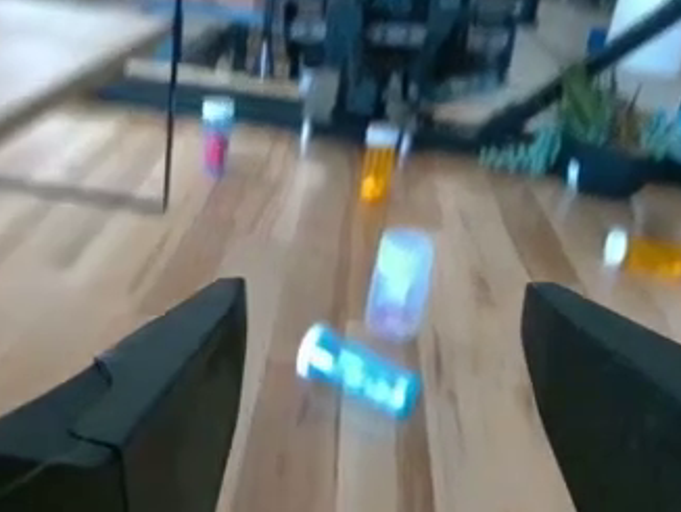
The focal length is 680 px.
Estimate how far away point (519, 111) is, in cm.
72.6
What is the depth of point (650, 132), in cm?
64.7
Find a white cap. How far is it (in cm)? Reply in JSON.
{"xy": [617, 239], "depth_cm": 54.7}
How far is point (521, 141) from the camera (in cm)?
73.7
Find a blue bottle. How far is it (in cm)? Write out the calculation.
Location: (335, 360)
Edges: (302, 345), (414, 401)
Size in pixels = √((414 - 302)² + (401 - 345)²) = 125 px
Physical size ≈ 6.5 cm
Depth = focal length × physical size / size in pixels = 680 × 6.5 / 125 = 35.4 cm
